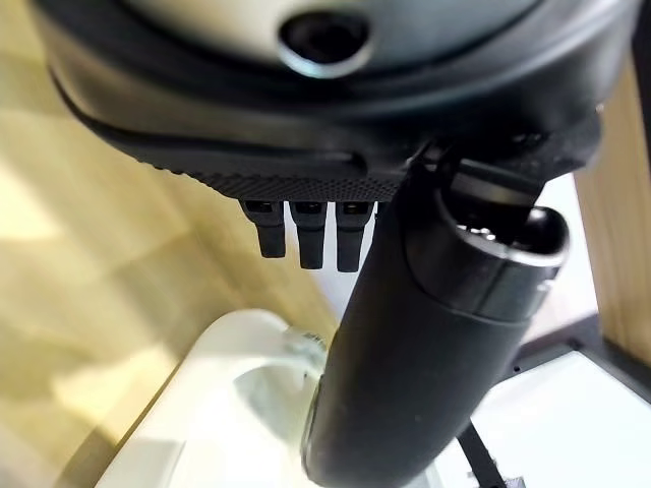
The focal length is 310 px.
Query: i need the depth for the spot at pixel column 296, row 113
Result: ~5.1 centimetres
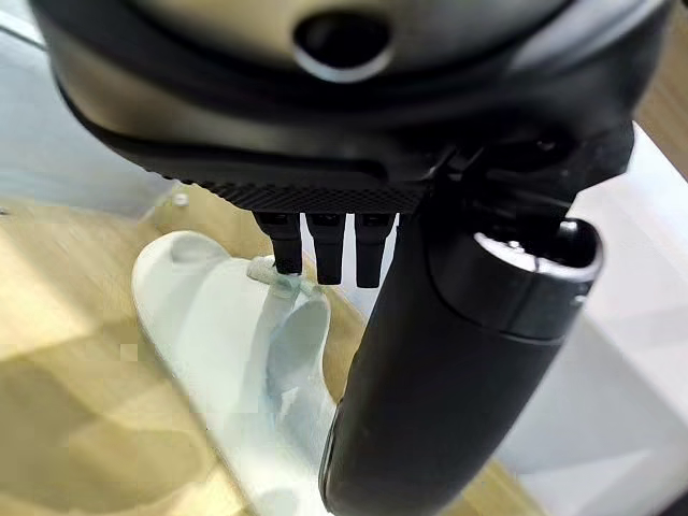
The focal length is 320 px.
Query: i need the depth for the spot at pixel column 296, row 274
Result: ~16.8 centimetres
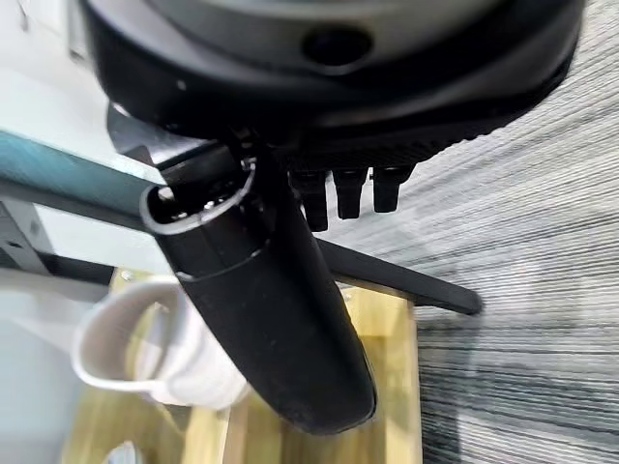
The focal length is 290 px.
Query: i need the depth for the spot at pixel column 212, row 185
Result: ~6.2 centimetres
